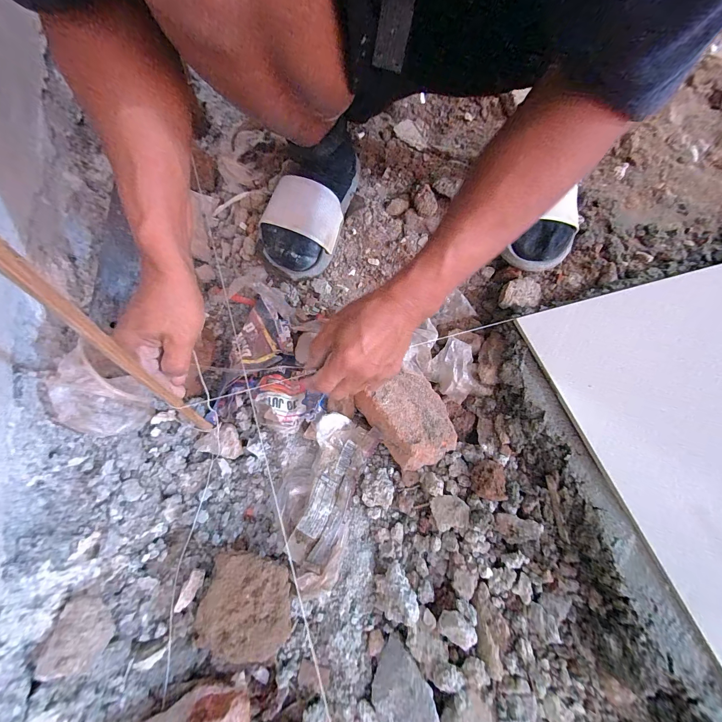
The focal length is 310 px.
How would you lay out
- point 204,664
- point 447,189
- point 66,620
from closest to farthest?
point 66,620
point 204,664
point 447,189

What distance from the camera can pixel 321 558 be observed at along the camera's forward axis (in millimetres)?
299

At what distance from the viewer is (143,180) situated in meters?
0.26

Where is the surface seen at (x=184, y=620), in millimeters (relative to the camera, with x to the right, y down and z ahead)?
(-168, 248, 299)

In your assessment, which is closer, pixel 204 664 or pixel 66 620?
pixel 66 620

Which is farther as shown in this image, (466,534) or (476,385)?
(476,385)

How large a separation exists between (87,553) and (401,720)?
32.1cm

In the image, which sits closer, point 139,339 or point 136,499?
point 139,339

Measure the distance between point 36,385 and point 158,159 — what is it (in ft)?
0.89

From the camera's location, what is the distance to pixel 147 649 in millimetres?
281

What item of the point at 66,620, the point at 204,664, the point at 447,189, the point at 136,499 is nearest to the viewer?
the point at 66,620

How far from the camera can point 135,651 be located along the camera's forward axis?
28.0 cm

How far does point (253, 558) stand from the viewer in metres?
0.28

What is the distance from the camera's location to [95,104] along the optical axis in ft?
0.78

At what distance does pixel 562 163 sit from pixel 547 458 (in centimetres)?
27.3

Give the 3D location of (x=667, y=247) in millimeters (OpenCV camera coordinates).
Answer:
(464, -171, 475)

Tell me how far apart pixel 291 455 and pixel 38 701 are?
0.838 ft

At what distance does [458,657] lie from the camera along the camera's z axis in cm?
28.2

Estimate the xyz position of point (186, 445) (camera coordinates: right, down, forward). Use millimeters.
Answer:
(-216, 104, 388)

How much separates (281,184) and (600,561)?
0.57 metres

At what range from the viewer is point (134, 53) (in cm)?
23.0

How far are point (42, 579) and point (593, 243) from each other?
2.418 ft

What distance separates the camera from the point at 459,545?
32.1 centimetres
